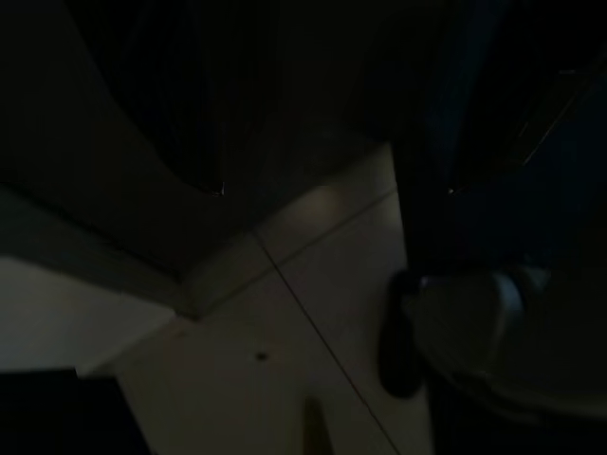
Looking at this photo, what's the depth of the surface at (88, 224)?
45.1 cm
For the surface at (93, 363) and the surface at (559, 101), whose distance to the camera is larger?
the surface at (93, 363)
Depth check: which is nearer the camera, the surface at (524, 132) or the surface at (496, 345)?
the surface at (524, 132)
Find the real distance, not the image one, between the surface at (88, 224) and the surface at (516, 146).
48.0 cm
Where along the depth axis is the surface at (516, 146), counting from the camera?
8.2 cm
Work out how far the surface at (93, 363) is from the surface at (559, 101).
69.9 cm
